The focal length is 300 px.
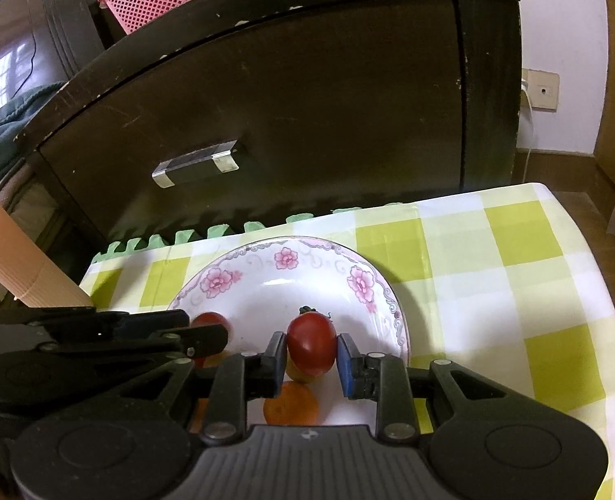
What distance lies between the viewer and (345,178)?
0.851 ft

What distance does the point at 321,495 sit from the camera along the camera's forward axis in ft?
0.12

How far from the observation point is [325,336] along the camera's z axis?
0.447ft

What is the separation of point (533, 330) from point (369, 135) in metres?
0.19

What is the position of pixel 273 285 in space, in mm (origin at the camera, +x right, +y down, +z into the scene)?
(-26, 27, 237)

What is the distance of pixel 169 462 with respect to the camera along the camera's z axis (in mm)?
41

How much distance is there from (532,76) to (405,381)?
0.70 meters

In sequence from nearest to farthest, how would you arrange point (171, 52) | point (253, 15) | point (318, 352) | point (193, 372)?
1. point (193, 372)
2. point (318, 352)
3. point (253, 15)
4. point (171, 52)

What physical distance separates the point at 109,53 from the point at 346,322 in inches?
11.50

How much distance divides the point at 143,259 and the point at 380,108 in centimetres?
30.2

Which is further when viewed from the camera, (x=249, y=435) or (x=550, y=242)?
(x=550, y=242)

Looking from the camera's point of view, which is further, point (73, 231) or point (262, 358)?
point (73, 231)

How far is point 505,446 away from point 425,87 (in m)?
0.22

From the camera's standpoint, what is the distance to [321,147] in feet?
0.79

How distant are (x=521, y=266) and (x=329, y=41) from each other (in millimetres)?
211

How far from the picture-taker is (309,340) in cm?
13.4

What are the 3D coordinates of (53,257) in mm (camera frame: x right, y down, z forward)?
(-364, 4, 325)

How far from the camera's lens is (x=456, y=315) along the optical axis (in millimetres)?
187

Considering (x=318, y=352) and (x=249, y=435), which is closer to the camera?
(x=249, y=435)

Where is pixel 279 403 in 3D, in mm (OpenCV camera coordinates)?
(-16, 85, 153)

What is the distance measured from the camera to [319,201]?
282 millimetres

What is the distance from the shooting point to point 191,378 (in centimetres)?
8.2

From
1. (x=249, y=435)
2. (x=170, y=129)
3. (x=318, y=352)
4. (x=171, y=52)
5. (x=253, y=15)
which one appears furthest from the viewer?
(x=170, y=129)
